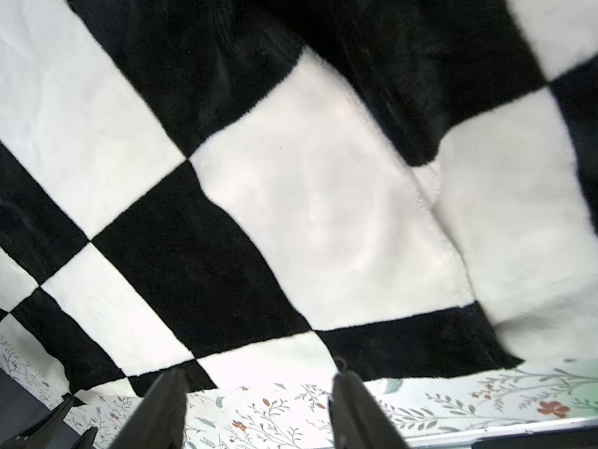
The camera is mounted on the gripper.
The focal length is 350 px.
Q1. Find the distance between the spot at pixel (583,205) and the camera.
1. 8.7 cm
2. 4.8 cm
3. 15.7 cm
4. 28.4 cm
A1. 3. 15.7 cm

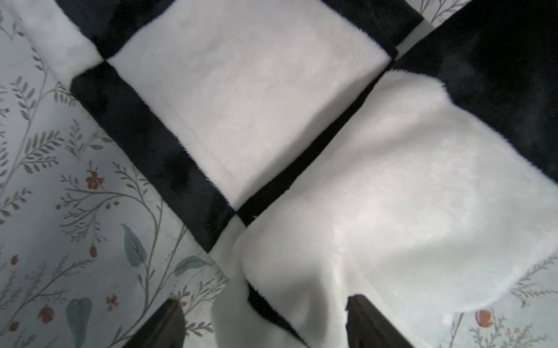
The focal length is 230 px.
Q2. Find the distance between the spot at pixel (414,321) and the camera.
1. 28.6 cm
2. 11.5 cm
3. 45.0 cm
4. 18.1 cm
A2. 2. 11.5 cm

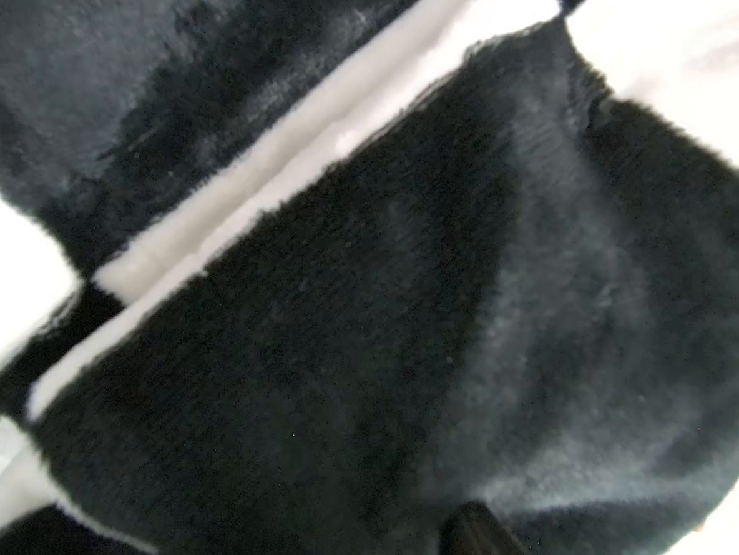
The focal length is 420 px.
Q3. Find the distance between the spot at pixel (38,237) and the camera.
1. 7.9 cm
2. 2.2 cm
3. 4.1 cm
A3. 1. 7.9 cm

